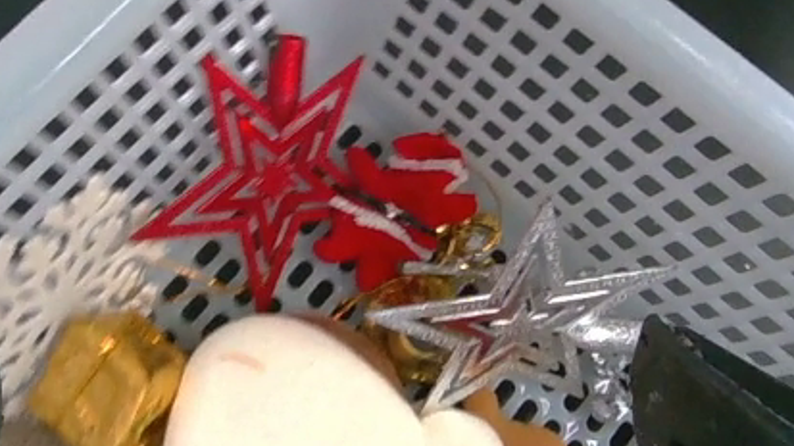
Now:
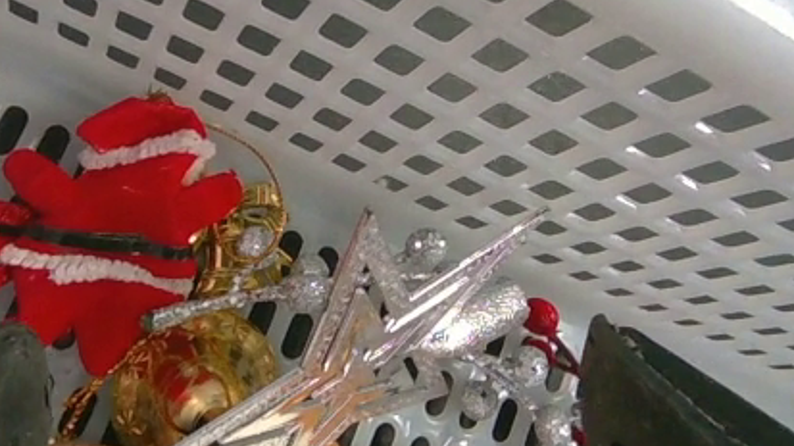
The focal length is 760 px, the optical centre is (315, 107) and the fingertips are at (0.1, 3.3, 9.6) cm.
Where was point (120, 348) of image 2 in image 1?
[380, 279]
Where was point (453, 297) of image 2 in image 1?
[596, 299]
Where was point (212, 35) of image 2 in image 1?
[485, 103]
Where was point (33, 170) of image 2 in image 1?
[361, 159]
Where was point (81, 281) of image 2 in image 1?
[370, 228]
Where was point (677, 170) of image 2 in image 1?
[787, 270]
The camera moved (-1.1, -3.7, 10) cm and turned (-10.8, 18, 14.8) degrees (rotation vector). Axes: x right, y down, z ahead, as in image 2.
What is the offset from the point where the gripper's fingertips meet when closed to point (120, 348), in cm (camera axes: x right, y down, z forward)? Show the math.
In image 1: (380, 279)
Lens distortion: small
Without the rotation = (380, 279) rotated by (10.8, -18, -14.8) degrees = (165, 144)
Shift in y = 144 - 348 = -204 px
Pixels from centre = 144 - 107 = 37 px
Depth = (focal length * move down - pixels from centre * move ahead) / shift = (760 * (-3.7) - 37 * 10) / (-204) = (-2812 - 370) / (-204) = -3182 / (-204) = 15.6 cm
Right of the camera = (x - centre x) * depth / focal length = (120 - 315) * 15.6 / 760 = -4.0 cm
Down from the camera = (y - centre y) * depth / focal length = (348 - 107) * 15.6 / 760 = 4.9 cm
Offset = (right, down, depth) - fingertips = (-4.0, 4.9, 15.6) - (0.1, 3.3, 9.6) = (-4.1, 1.6, 6.0) cm
If I closed now, would that point be between the fingertips? no
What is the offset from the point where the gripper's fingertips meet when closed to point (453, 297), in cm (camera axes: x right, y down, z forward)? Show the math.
In image 1: (596, 299)
Lens distortion: small
Without the rotation = (596, 299) rotated by (10.8, -18, -14.8) degrees = (362, 103)
Shift in y = 103 - 297 = -194 px
Pixels from centre = 103 - 107 = -4 px
Depth = (focal length * move down - pixels from centre * move ahead) / shift = (760 * (-3.7) - (-4) * 10) / (-194) = (-2812 - (-40)) / (-194) = -2772 / (-194) = 14.3 cm
Right of the camera = (x - centre x) * depth / focal length = (453 - 315) * 14.3 / 760 = 2.6 cm
Down from the camera = (y - centre y) * depth / focal length = (297 - 107) * 14.3 / 760 = 3.6 cm
Offset = (right, down, depth) - fingertips = (2.6, 3.6, 14.3) - (0.1, 3.3, 9.6) = (2.5, 0.3, 4.7) cm
If I closed now, would that point be between the fingertips? no
